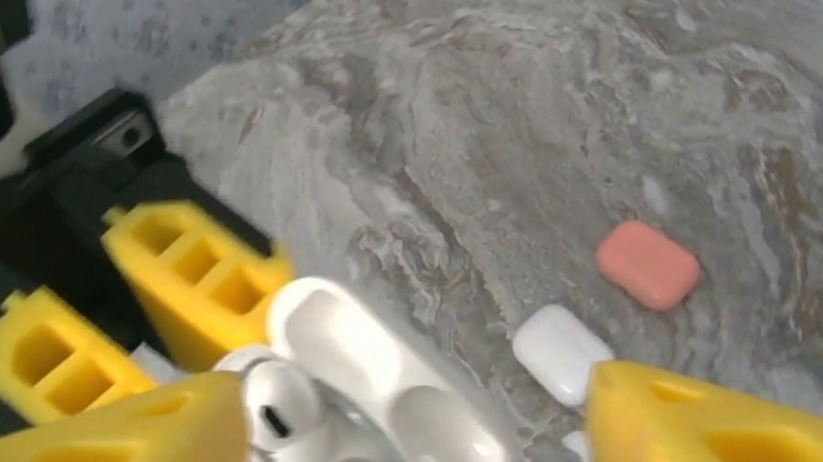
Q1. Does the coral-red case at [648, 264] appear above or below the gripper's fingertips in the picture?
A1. above

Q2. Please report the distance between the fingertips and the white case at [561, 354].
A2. around 32.4 centimetres

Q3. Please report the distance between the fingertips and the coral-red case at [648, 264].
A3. around 35.5 centimetres

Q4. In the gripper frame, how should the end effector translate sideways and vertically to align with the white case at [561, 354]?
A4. right by 8.8 centimetres, then down by 21.1 centimetres

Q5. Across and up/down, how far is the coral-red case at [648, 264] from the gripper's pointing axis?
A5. right by 14.6 centimetres, then down by 17.6 centimetres

